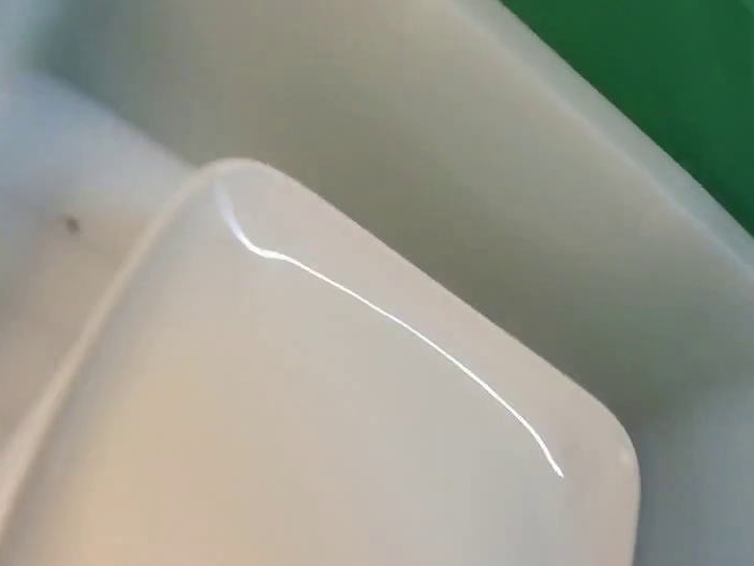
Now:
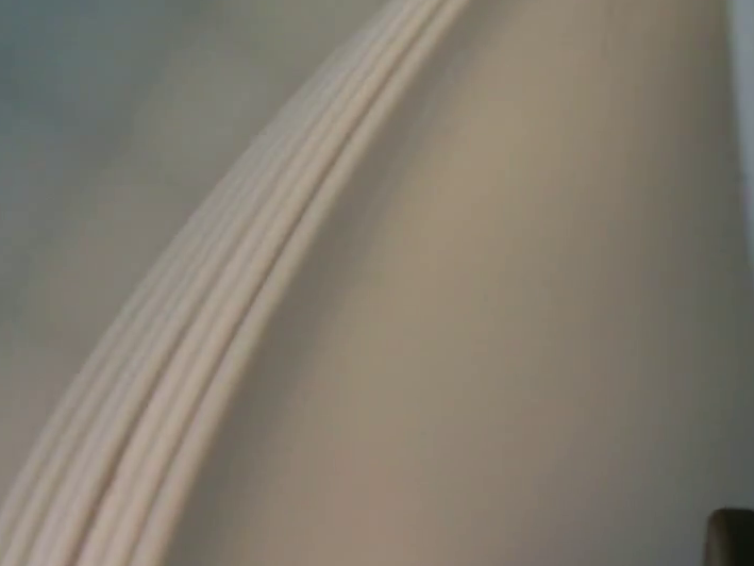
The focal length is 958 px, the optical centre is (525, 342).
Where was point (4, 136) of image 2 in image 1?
out of view
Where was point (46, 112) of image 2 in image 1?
out of view
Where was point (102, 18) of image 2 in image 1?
out of view
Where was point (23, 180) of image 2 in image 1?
out of view
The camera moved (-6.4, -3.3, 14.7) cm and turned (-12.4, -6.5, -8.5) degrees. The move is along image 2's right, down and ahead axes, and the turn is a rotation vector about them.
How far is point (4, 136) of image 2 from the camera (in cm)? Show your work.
Match in image 1: out of view, so can't triangulate
Depth by eye ~ 18.0 cm
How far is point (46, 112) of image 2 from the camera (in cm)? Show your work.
Match in image 1: out of view, so can't triangulate
Depth by eye ~ 18.5 cm
